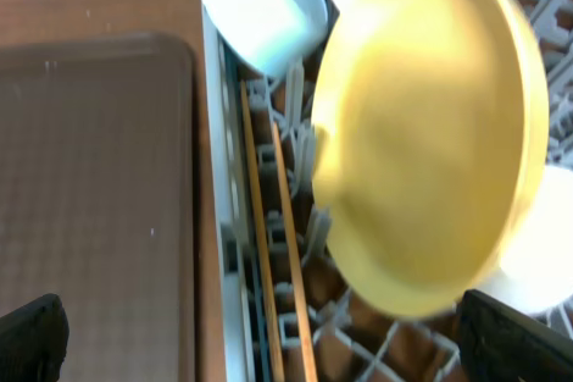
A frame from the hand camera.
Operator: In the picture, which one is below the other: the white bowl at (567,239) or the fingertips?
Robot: the fingertips
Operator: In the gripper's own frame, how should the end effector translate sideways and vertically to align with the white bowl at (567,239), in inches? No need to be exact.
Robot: 6 in to the right, then 1 in down
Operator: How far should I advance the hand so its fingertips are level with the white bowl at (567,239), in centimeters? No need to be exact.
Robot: 8 cm
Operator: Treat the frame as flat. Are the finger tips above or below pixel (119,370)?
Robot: above
